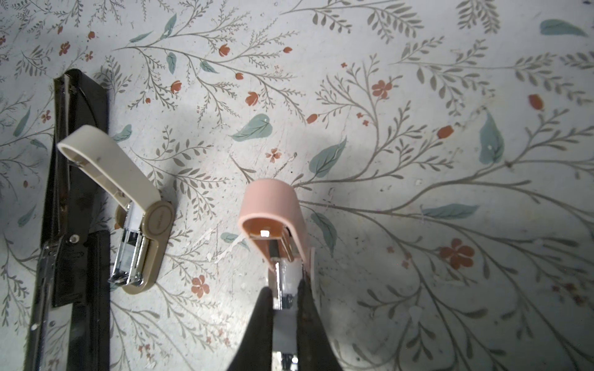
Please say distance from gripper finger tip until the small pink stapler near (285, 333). Approximately 2.2 cm.
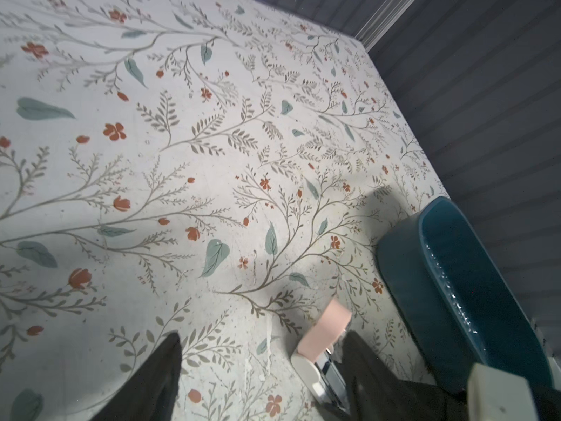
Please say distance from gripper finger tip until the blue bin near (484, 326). Approximately 43.0 cm.
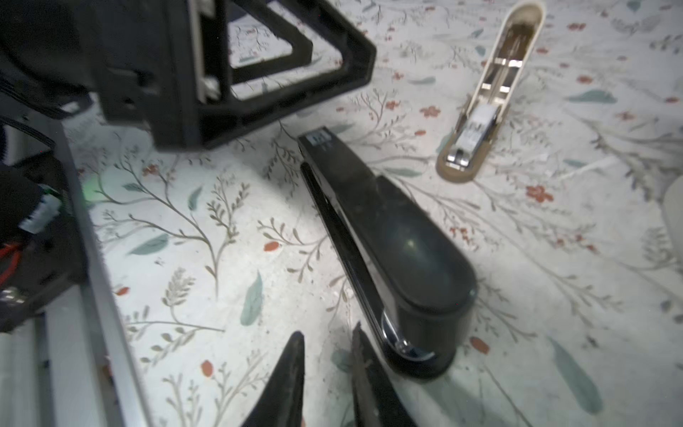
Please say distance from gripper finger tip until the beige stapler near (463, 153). Approximately 14.0 cm.
